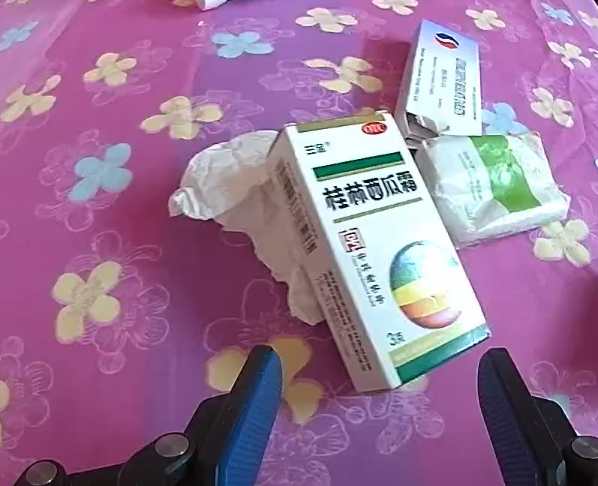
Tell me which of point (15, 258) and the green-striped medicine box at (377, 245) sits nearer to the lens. The green-striped medicine box at (377, 245).
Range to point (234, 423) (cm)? 9.0 cm.
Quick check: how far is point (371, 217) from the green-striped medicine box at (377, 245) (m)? 0.011 m.
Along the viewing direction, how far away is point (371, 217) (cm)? 16.6 cm.
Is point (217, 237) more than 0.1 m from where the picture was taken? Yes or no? Yes.
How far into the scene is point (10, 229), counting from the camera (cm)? 20.8 cm.
